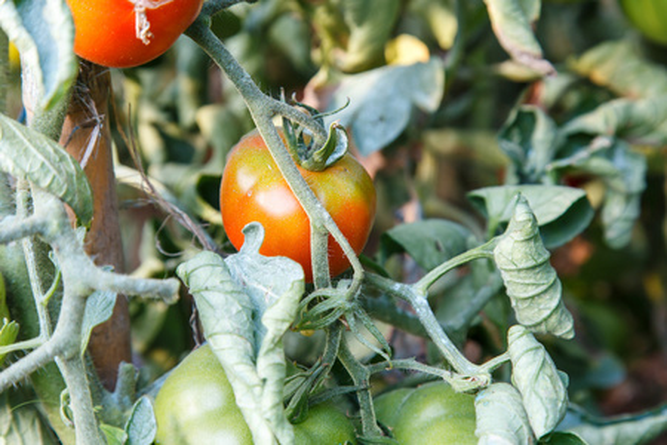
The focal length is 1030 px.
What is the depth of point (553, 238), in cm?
55.8
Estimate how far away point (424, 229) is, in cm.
56.6
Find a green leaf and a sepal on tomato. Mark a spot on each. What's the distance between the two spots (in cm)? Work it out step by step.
Green leaf: at (531, 276), depth ~ 42.0 cm
Sepal on tomato: at (310, 147), depth ~ 43.5 cm
Offset in the image plane ~ 10.5 cm
Depth offset = 43.5 - 42.0 = 1.5 cm
Total distance = sqrt(offset in the image plane**2 + depth offset**2) = sqrt(10.5**2 + 1.5**2) = 10.6 cm
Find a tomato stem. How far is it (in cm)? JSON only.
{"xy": [277, 146], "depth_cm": 40.6}
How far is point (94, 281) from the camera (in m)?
0.353
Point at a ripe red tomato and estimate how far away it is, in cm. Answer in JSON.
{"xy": [285, 209], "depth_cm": 42.5}
